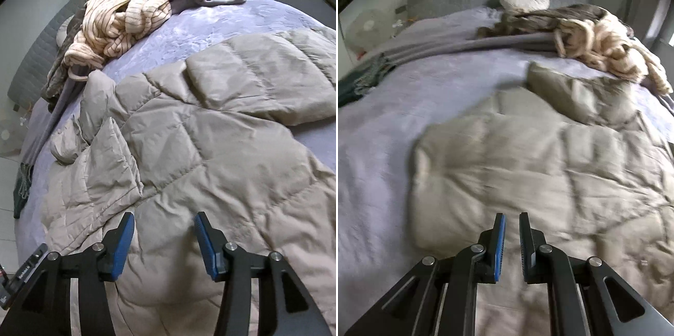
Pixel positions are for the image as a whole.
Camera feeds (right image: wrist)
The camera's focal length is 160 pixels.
closer: the folded grey blanket at 464,46 or the beige puffer jacket at 511,160 = beige puffer jacket
distance camera to the surface at 490,235 (centimeters) = 10.0
depth order the surface at 485,154 vs the surface at 474,239 - farther = surface at 485,154
distance from camera to the surface at 512,131 (centimeters) = 20.5
